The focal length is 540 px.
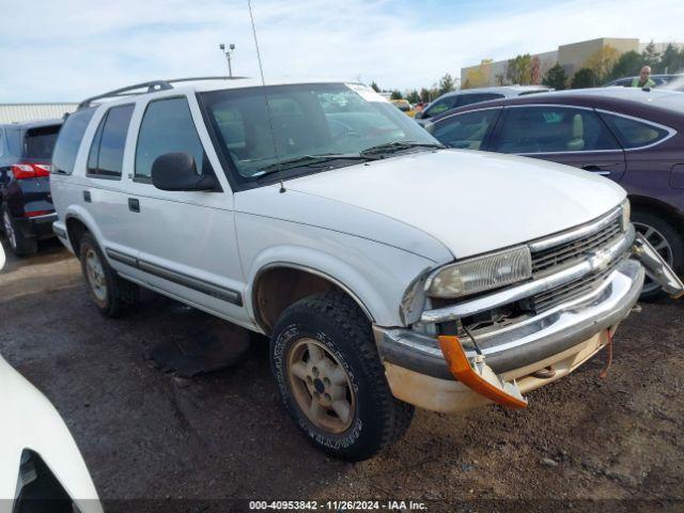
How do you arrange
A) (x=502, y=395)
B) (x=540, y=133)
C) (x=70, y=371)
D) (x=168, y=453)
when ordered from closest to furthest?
(x=502, y=395) → (x=168, y=453) → (x=70, y=371) → (x=540, y=133)

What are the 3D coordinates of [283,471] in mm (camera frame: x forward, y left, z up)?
(2715, 294, -1086)

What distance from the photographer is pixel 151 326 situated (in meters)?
4.70

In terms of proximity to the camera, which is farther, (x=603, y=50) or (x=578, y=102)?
(x=603, y=50)

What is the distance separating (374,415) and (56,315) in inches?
155

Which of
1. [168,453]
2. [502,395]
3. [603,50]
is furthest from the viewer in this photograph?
[603,50]

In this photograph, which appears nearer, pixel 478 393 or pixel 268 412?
pixel 478 393

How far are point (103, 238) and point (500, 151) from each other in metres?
3.68

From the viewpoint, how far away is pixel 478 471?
2.62 meters

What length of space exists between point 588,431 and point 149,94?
3.60m

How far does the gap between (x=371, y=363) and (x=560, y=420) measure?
128 centimetres

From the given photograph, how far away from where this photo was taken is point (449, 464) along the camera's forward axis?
2.69 metres

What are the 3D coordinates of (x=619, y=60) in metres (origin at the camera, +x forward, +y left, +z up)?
(35.06, -18.07, 12.78)

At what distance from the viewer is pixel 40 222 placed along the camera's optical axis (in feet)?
22.9

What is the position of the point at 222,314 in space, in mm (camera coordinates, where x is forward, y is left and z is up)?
(3412, 755, -369)

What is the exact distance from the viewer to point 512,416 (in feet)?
10.00

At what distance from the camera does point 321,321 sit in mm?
2521

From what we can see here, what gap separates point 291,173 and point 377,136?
835 mm

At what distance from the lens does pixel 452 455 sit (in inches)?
108

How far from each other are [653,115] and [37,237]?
7140 millimetres

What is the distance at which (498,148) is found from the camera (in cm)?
514

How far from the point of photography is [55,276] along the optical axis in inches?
256

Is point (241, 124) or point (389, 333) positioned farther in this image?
point (241, 124)
